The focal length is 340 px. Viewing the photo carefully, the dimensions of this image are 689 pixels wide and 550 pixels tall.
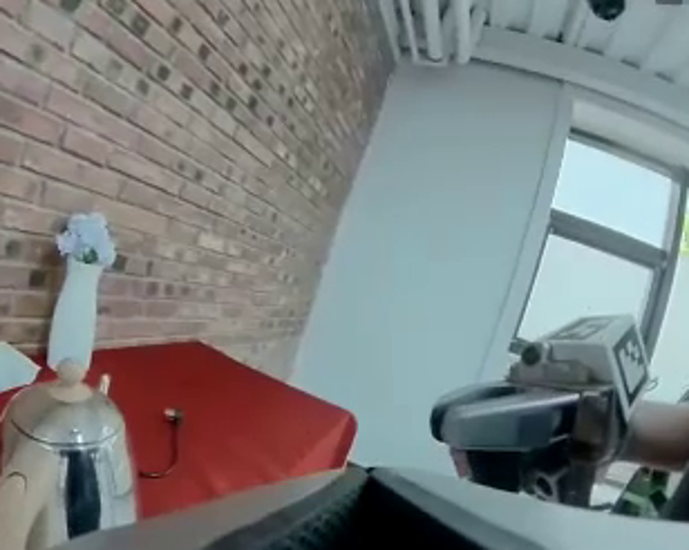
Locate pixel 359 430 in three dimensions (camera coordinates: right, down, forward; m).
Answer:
(0.082, 0.916, 1.859)

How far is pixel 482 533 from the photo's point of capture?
61 millimetres

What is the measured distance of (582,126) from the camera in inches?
74.41

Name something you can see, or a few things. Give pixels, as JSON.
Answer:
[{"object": "window", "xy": [627, 251]}]

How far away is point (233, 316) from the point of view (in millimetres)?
1327

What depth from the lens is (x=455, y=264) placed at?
1.831 metres

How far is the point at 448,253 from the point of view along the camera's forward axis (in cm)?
184.9

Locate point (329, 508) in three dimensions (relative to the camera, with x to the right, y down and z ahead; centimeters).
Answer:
(-0.5, 6.6, 8.2)

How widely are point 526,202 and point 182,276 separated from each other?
176.5cm

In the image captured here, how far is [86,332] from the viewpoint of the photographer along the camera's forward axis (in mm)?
621

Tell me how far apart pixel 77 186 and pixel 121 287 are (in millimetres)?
288

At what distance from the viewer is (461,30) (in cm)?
153.7

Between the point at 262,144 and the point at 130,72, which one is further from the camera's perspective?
the point at 262,144

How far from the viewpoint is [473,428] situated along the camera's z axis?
0.188 meters

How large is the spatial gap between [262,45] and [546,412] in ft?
4.026

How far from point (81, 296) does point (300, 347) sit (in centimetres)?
150.1

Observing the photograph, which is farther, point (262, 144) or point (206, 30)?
point (262, 144)

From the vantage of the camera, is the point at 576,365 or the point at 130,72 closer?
the point at 576,365
